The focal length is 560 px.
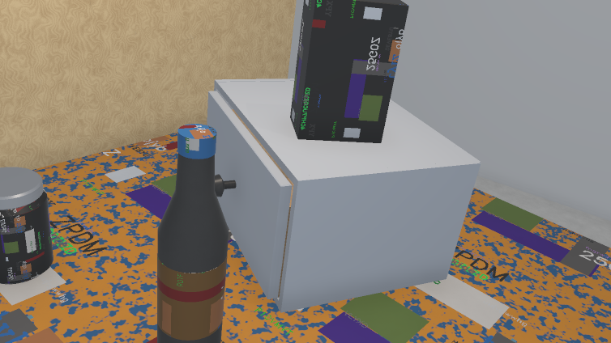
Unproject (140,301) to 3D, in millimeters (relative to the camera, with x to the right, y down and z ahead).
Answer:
(-175, 138, 597)

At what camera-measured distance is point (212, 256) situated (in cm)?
47.0

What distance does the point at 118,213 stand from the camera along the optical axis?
0.74 m

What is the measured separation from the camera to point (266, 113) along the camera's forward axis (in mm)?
680

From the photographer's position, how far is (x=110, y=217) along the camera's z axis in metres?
0.73

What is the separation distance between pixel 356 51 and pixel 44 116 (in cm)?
48.4

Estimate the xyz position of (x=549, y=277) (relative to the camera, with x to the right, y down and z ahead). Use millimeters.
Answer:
(320, 140, 729)

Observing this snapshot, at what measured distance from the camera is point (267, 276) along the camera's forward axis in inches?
23.76

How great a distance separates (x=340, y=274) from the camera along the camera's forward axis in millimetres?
618

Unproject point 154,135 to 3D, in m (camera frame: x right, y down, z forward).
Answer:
(-0.260, -0.062, 0.972)

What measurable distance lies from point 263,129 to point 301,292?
0.19 metres

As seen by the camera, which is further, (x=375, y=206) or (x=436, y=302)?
(x=436, y=302)

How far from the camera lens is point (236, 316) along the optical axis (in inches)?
23.38

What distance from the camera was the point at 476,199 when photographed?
0.90 m

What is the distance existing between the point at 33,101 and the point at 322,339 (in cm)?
52.4

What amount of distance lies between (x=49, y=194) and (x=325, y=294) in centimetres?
40.6

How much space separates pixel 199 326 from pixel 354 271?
7.75 inches

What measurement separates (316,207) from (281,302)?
12.0 cm

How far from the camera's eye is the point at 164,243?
1.518 feet
